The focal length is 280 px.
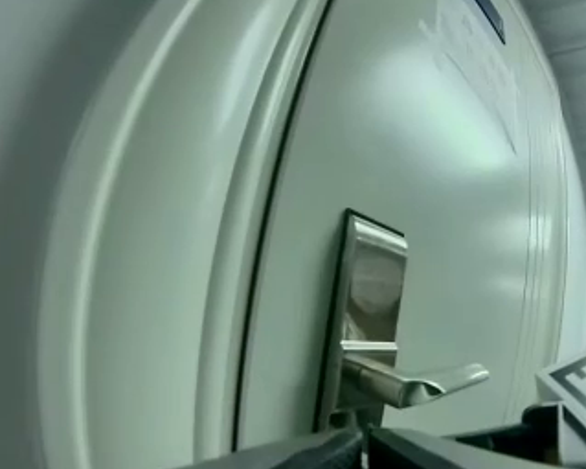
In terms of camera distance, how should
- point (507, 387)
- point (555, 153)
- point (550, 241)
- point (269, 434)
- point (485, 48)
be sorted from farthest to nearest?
1. point (555, 153)
2. point (550, 241)
3. point (485, 48)
4. point (507, 387)
5. point (269, 434)

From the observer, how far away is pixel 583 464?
0.187 ft

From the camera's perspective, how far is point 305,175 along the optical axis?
0.200m

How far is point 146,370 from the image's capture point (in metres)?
0.126

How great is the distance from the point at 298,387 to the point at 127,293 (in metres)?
0.125

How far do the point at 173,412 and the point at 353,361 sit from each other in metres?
0.125

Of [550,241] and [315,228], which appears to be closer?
[315,228]

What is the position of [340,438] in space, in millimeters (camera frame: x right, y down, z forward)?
(14, 73, 81)

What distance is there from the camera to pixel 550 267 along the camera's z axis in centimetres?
55.3

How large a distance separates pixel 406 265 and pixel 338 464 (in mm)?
202

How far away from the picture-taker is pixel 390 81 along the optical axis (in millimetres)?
258

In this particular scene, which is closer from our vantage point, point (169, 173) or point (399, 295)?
point (169, 173)

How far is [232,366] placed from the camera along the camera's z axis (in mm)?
161

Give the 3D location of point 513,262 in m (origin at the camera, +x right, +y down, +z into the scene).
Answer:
(0.391, 0.034, 0.397)

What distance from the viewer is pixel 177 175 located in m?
0.147

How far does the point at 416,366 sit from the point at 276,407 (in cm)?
15.7

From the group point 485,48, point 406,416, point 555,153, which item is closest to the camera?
point 406,416

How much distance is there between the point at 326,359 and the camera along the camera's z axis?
18.9 cm

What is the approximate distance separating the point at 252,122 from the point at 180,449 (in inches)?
7.92

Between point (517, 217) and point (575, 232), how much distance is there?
1173 millimetres

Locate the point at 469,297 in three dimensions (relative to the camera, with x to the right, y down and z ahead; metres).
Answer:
(0.227, 0.075, 0.304)

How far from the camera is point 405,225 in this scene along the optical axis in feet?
0.811
